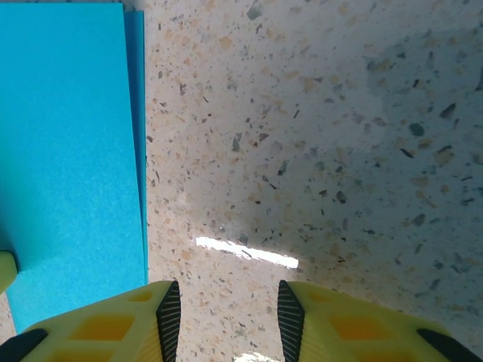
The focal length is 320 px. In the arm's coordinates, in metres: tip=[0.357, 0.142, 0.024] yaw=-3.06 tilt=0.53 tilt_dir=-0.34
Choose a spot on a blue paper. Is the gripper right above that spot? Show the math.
Blue paper: at (47, 110)
Going straight down, the gripper lands at: (252, 270)
Gap right in the picture ≈ -0.086 m
Gap up in the picture ≈ 0.052 m
Picture right, in the arm's axes = (cos(yaw), sin(yaw)) = (cos(-3.06), sin(-3.06)) = (-0.997, -0.082)
Picture up, in the arm's axes = (-sin(yaw), cos(yaw)) = (0.082, -0.997)
Move = gap right * picture right + gap up * picture up = -0.086 * (-0.997, -0.082) + 0.052 * (0.082, -0.997) = (0.090, -0.045) m
New position = tip + move = (0.357, 0.142) + (0.090, -0.045) = (0.447, 0.097) m
Length of the move = sqrt(0.090^2 + (-0.045)^2) = 0.101 m
Lined up (within 0.02 m)? 0.101 >= 0.02, so no
